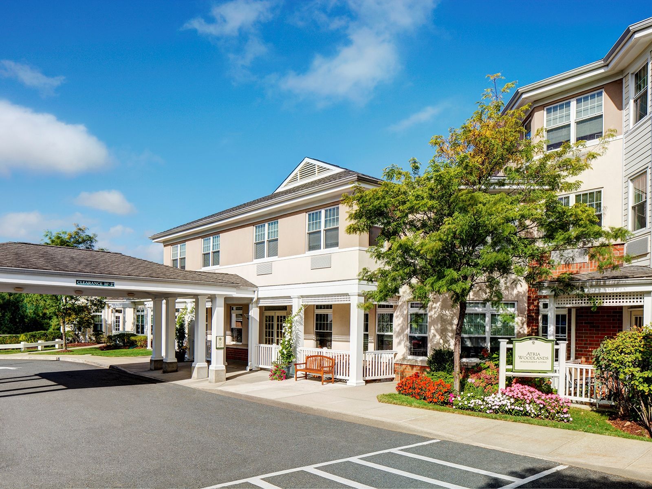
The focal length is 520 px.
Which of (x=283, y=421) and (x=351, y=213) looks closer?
(x=283, y=421)

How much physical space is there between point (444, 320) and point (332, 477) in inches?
408

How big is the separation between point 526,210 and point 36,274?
1342 centimetres

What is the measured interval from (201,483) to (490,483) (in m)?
4.04

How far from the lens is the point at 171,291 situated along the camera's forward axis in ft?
58.9

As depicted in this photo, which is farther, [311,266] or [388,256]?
[311,266]

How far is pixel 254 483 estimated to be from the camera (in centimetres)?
720

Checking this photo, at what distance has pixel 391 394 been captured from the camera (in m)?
14.5

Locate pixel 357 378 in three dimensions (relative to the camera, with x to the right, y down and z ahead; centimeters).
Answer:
(103, 442, 1695)

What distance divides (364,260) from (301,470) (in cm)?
1029

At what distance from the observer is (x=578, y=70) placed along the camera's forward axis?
53.6ft

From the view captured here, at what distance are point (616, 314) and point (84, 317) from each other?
34717 mm

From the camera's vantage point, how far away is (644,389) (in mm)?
9844

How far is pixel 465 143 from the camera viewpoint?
20.5 m

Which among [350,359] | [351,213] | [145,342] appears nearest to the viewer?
[351,213]

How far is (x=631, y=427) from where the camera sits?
10.6 meters

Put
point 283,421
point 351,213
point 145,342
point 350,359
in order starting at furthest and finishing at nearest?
point 145,342
point 350,359
point 351,213
point 283,421

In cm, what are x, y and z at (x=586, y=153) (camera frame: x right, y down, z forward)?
(822, -287, 1628)

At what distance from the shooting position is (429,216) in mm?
13656

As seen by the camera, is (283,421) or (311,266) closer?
(283,421)

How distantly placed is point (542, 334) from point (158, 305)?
585 inches

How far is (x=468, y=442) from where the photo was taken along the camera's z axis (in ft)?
31.2

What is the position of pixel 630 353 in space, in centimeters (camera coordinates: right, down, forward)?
(609, 218, 1030)
